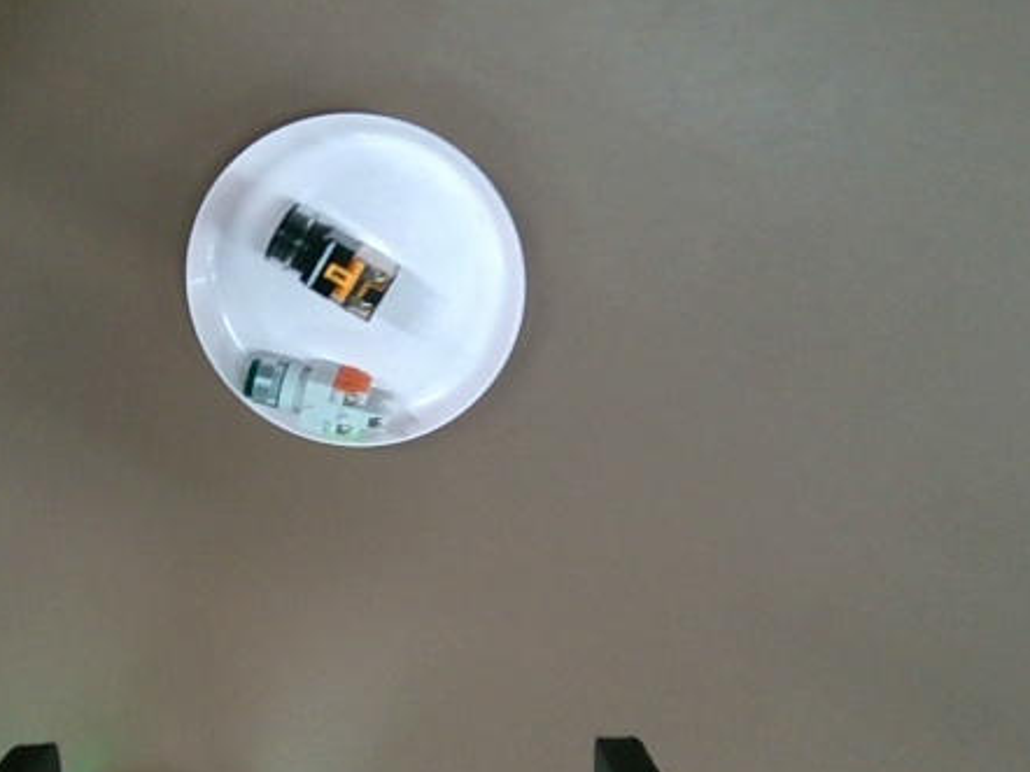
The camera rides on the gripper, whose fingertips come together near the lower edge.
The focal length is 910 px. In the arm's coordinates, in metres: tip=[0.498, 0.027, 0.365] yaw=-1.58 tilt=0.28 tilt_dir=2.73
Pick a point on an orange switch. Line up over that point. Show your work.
Orange switch: pixel (336, 271)
Going straight down, the gripper lands at: (433, 296)
Error right in the image ≈ -0.048 m
Error up in the image ≈ 0.019 m
Image right, in the arm's axes = (cos(yaw), sin(yaw)) = (cos(-1.58), sin(-1.58)) = (-0.009, -1.000)
Image up, in the arm's axes = (-sin(yaw), cos(yaw)) = (1.000, -0.009)
Move = error right × image right + error up × image up = -0.048 × (-0.009, -1.000) + 0.019 × (1.000, -0.009) = (0.019, 0.048) m
Target = tip + move = (0.498, 0.027) + (0.019, 0.048) = (0.517, 0.075) m
Length of the move = √(0.019² + 0.048²) = 0.052 m
Lined up to begin with (within 0.02 m)? 0.052 ≥ 0.02, so no
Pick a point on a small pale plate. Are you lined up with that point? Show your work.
Small pale plate: pixel (471, 192)
Going straight down, the gripper lands at: (433, 296)
Error right in the image ≈ 0.019 m
Error up in the image ≈ 0.056 m
Image right, in the arm's axes = (cos(yaw), sin(yaw)) = (cos(-1.58), sin(-1.58)) = (-0.009, -1.000)
Image up, in the arm's axes = (-sin(yaw), cos(yaw)) = (1.000, -0.009)
Move = error right × image right + error up × image up = 0.019 × (-0.009, -1.000) + 0.056 × (1.000, -0.009) = (0.056, -0.020) m
Target = tip + move = (0.498, 0.027) + (0.056, -0.020) = (0.554, 0.007) m
Length of the move = √(0.056² + (-0.020)²) = 0.059 m
Lined up (within 0.02 m)? 0.059 ≥ 0.02, so no
